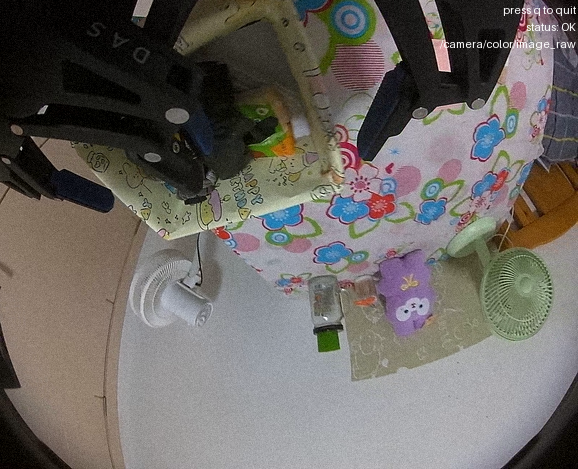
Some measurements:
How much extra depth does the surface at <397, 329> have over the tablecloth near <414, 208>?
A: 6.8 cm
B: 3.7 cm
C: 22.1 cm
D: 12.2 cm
D
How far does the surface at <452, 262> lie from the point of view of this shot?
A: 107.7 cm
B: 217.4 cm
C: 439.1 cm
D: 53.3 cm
D
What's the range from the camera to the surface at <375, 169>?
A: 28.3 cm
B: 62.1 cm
A
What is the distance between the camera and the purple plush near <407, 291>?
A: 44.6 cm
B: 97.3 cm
A
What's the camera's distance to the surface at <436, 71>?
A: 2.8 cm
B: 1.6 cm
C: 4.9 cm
C
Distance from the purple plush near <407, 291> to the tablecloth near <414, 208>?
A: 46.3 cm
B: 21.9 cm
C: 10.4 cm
B
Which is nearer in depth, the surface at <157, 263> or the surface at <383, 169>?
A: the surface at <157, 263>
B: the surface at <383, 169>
B
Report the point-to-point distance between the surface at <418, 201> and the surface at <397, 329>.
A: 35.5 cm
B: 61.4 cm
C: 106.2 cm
A
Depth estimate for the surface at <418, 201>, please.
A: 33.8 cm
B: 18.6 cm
A
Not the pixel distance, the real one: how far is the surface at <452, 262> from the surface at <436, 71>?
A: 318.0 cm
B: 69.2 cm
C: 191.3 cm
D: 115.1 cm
B
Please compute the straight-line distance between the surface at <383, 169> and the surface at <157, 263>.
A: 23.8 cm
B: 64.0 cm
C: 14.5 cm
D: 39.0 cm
B
